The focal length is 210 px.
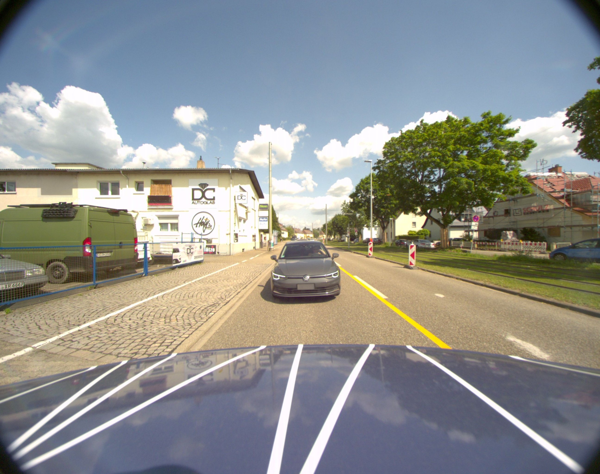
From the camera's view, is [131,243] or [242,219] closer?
[131,243]

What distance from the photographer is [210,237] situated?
17866mm

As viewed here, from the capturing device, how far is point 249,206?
914 inches

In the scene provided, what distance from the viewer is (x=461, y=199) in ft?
76.8

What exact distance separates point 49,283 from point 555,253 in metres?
22.7

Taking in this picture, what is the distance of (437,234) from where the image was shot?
149 feet

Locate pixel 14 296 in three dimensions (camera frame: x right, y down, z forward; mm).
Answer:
(-5913, 1182, 4349)

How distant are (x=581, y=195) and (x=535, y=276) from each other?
25653 mm

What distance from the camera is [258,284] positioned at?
25.7 ft

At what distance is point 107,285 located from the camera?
6.44 metres

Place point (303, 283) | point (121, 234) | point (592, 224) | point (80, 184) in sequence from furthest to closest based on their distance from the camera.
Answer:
point (592, 224)
point (80, 184)
point (121, 234)
point (303, 283)

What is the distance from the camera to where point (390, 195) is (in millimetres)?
35738

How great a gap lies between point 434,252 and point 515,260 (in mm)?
8251

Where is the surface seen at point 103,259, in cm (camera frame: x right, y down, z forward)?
(-674, 68, 720)

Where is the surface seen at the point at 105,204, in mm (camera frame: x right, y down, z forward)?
(-16601, -2945, 17911)

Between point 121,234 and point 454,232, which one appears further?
point 454,232

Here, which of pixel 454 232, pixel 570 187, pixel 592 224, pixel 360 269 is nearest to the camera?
pixel 360 269

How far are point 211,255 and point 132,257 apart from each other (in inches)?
377

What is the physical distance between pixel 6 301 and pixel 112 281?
152 inches

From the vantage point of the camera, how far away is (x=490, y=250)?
2553 centimetres

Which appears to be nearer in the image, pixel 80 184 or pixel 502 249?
pixel 80 184

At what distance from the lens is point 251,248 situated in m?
23.8

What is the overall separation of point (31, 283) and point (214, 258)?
11.8m
